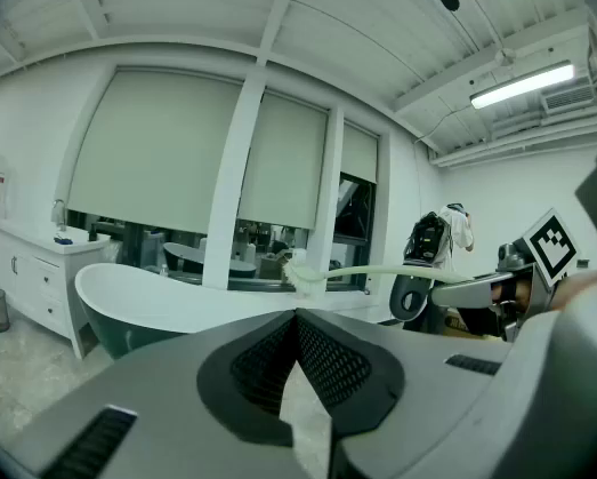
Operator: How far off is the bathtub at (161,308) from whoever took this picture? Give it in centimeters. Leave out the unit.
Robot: 102.3
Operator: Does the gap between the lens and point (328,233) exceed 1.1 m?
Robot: yep
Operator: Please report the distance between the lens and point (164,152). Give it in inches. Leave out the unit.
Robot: 45.0
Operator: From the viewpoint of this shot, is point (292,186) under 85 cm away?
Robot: nope
